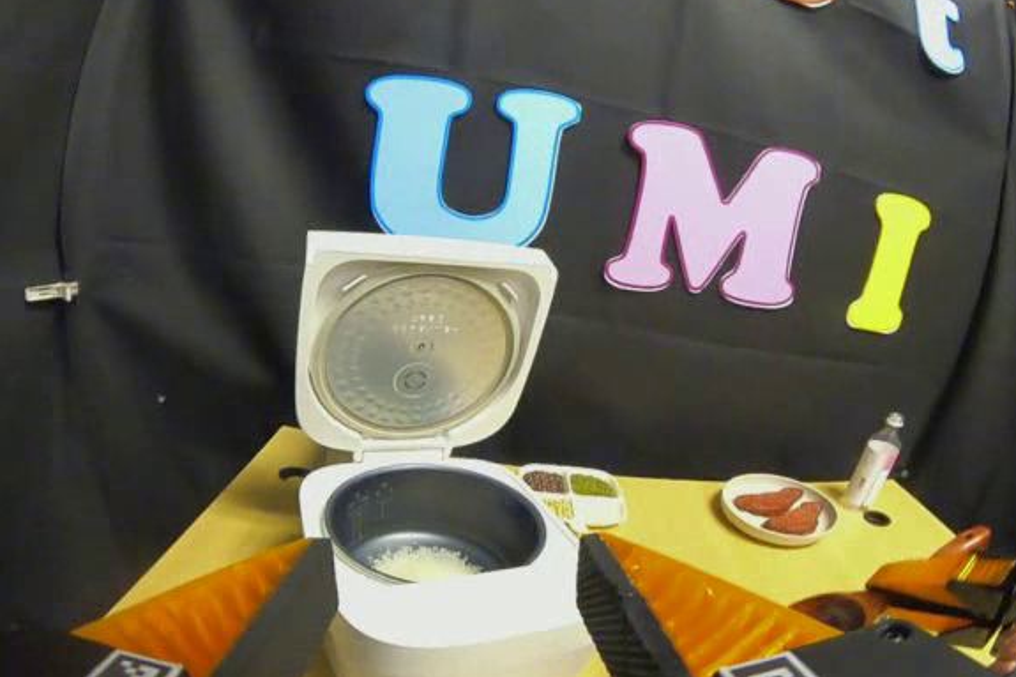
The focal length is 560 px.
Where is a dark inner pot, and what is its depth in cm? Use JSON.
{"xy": [421, 504], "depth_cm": 54.7}
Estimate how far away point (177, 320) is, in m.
0.87
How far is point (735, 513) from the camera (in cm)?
68.6
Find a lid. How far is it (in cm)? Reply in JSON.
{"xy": [421, 306], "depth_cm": 51.1}
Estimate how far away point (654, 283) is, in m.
0.86
